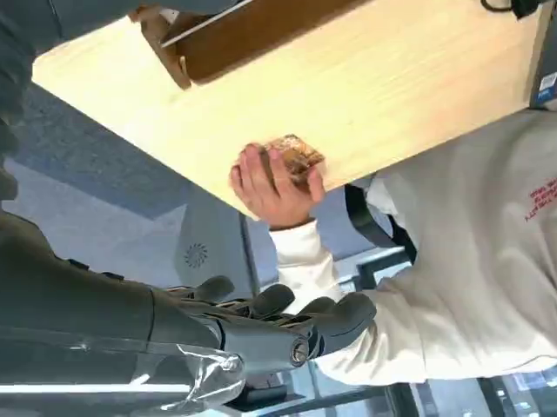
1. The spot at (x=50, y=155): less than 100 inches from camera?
Yes
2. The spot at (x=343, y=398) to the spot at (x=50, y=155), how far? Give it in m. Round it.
About 3.17 metres, straight-line.
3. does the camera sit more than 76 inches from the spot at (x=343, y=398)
Yes
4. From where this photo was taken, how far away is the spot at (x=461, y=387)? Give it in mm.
2972 millimetres, roughly.
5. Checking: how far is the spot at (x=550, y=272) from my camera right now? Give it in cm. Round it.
I'd say 54 centimetres.
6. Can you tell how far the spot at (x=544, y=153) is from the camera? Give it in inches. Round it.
It's roughly 24 inches from the lens.
